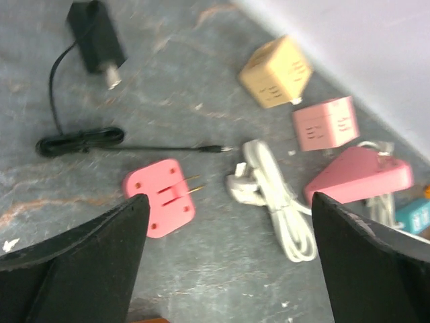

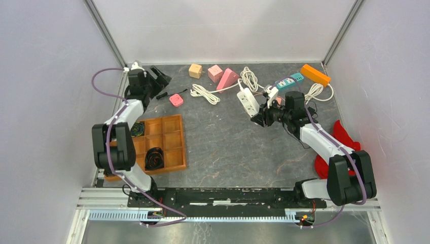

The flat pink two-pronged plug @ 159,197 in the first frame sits 27.1 centimetres from the camera.
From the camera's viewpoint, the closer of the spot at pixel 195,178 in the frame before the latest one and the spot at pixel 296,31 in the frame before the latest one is the spot at pixel 195,178 in the frame before the latest one.
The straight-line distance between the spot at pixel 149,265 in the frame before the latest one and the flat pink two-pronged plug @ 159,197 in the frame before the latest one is 6.6 centimetres.
